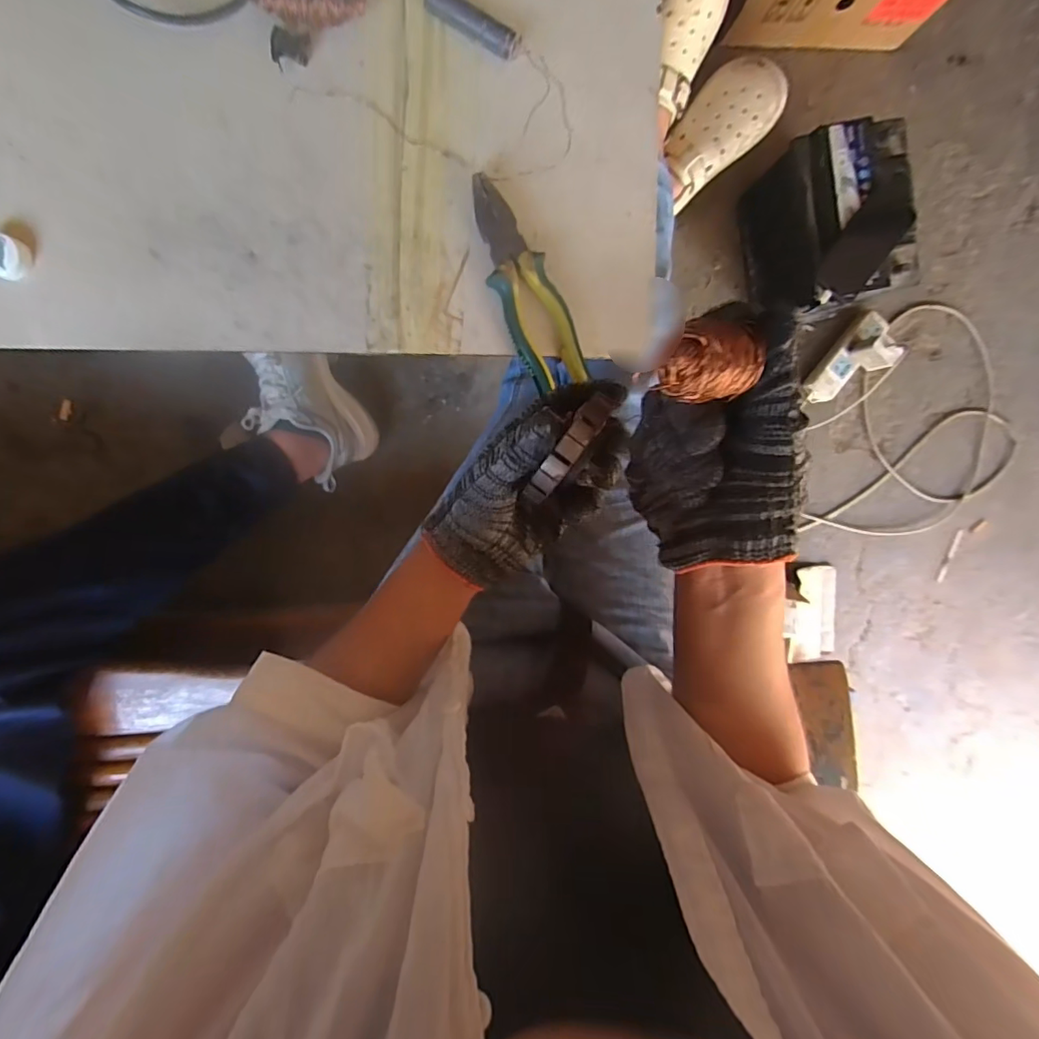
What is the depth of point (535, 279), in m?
0.417
